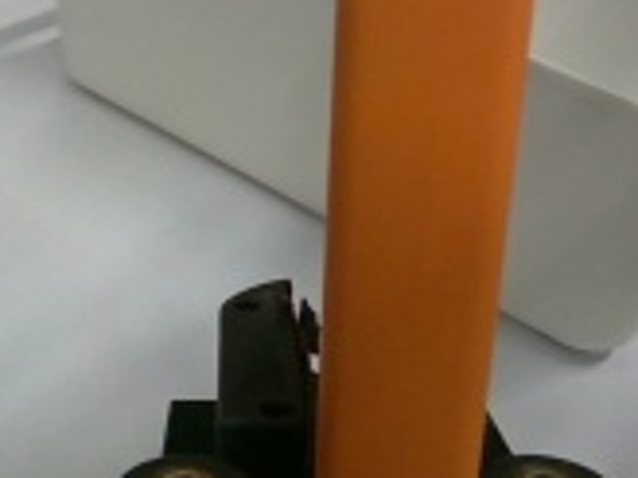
Operator: What's the depth to the surface at (344, 316)?
Robot: 0.068 m
Operator: Find the real distance, not the image one, between the surface at (589, 110) and the surface at (344, 316).
Robot: 0.204 m
Operator: Need the farther of the surface at (110, 29) and the surface at (145, 472) from the camera.
Robot: The surface at (110, 29)
Operator: The surface at (410, 36) is less than 0.029 m from camera, true?
Robot: No
Operator: Figure out whether the surface at (355, 87) or the surface at (289, 75) is nearer the camera.
Robot: The surface at (355, 87)
